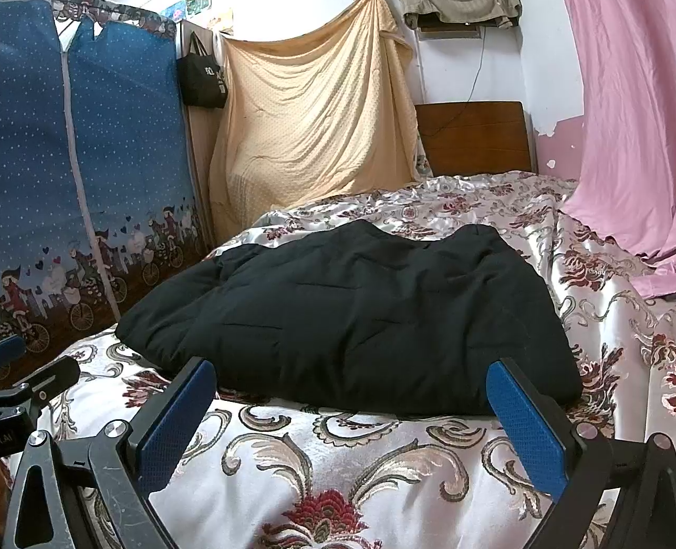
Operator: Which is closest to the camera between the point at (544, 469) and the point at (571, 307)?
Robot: the point at (544, 469)
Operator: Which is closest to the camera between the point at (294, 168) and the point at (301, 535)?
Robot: the point at (301, 535)
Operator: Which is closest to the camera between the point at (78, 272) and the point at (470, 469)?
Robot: the point at (470, 469)
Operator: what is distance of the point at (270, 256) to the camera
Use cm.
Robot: about 44.4cm
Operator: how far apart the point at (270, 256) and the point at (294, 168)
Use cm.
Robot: about 123.8cm
